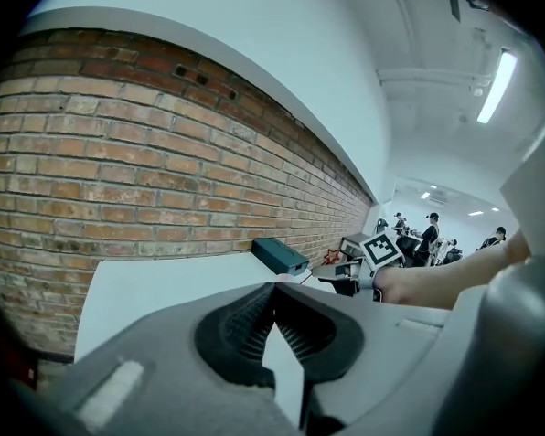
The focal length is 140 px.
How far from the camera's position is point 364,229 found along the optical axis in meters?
2.585

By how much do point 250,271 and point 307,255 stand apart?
74.3 centimetres

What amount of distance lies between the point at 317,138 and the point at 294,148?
0.750 ft

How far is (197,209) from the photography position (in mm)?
454

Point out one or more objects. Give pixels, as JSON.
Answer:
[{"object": "ceiling light strip", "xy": [501, 84]}]

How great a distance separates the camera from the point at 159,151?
0.316m

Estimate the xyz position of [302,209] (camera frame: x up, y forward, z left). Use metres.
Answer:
(0.053, 0.873, -0.191)

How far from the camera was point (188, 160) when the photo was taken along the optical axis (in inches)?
15.09

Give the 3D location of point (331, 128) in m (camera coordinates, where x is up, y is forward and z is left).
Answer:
(0.451, 0.594, -0.297)

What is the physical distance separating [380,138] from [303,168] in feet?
5.198

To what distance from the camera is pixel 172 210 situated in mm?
395

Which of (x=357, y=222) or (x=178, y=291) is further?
(x=357, y=222)

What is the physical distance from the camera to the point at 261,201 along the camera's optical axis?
2.076ft

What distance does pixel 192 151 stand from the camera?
1.250 ft

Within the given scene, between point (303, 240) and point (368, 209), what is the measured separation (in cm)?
227.3

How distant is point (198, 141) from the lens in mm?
383

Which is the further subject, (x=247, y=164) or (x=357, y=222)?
(x=357, y=222)

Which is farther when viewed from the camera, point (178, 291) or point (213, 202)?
point (213, 202)
